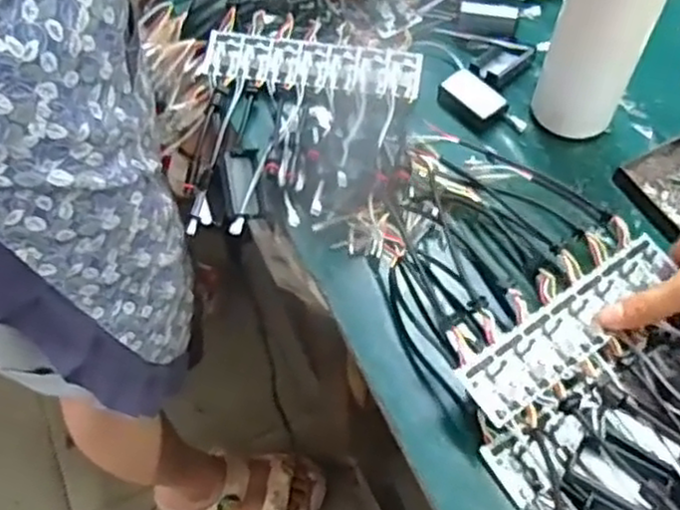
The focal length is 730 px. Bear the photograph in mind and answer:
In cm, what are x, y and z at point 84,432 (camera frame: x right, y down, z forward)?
(-27.3, 18.9, 77.8)

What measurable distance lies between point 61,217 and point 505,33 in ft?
1.29

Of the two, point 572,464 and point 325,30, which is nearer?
point 572,464

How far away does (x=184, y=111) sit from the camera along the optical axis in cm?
59.9

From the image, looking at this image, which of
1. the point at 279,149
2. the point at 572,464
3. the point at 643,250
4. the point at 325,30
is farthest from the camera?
the point at 325,30

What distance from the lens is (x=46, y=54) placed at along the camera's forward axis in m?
0.40

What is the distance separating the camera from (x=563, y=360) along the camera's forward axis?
0.45m

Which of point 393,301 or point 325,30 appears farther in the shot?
point 325,30

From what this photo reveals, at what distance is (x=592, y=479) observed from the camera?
1.391ft

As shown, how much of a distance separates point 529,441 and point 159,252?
31.4 centimetres

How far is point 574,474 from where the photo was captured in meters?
0.43

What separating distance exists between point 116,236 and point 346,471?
72.3 centimetres

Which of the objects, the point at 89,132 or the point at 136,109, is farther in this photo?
the point at 136,109

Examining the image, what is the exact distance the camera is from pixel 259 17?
0.60 m

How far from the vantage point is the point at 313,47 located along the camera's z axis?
601mm

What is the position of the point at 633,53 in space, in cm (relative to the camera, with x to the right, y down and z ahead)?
(21.0, -14.4, 51.9)

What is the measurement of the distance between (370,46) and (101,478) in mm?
808

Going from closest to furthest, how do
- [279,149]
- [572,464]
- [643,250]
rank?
[572,464] → [643,250] → [279,149]

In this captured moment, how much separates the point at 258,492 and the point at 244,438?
0.13 metres

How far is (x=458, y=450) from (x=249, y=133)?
0.29 metres

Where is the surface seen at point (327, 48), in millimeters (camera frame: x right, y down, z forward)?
(-11, -171, 601)

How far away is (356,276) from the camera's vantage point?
1.676 ft

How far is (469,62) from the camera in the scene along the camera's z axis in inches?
23.97
